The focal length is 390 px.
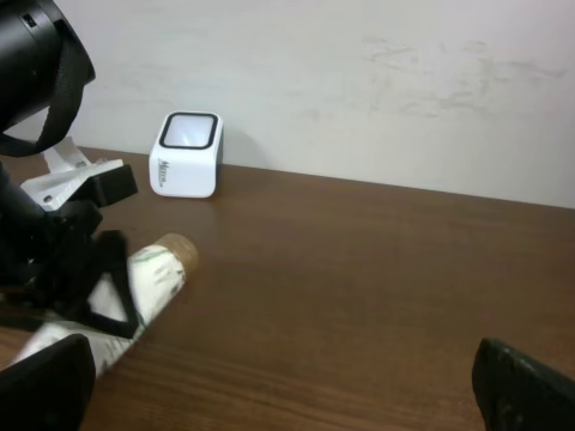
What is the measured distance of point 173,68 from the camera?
1.967ft

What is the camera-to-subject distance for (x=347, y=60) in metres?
0.549

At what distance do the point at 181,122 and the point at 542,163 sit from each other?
52.9 centimetres

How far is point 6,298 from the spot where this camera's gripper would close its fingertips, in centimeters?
18.3

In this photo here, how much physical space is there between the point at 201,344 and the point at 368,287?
0.567ft

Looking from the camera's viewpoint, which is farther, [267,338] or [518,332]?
[518,332]

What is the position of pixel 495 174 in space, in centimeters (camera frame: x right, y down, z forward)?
(31.2, -6.2, 58.6)

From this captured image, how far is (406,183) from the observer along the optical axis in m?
0.618

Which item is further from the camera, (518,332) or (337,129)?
(337,129)

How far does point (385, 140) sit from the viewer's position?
0.592 metres

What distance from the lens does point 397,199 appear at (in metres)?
0.578

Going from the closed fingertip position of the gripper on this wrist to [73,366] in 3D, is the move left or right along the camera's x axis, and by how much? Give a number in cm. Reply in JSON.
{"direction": "left", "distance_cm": 4.6}

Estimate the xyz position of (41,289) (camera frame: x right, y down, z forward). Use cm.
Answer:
(-12.9, 3.9, 20.0)

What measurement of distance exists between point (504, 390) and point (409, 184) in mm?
562

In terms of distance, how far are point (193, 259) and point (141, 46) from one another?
1.319 feet

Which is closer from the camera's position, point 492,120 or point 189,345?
point 189,345

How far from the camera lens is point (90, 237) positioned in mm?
235

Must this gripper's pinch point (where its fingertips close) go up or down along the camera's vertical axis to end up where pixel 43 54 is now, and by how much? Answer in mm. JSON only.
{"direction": "up", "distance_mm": 112}

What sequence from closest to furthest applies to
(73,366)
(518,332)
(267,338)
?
(73,366)
(267,338)
(518,332)

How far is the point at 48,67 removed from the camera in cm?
18.7

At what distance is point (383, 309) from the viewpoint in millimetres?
368

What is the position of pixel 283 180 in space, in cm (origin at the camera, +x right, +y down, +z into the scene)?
(-0.7, -5.6, 61.5)

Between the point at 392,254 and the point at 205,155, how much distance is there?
0.895ft

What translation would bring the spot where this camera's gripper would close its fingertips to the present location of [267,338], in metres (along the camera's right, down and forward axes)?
(-0.015, 0.069, 0.231)

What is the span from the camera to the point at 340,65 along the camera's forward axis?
55.3 centimetres

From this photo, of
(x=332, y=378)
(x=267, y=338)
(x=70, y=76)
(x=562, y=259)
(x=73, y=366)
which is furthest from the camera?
(x=562, y=259)

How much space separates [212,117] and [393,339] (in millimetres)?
406
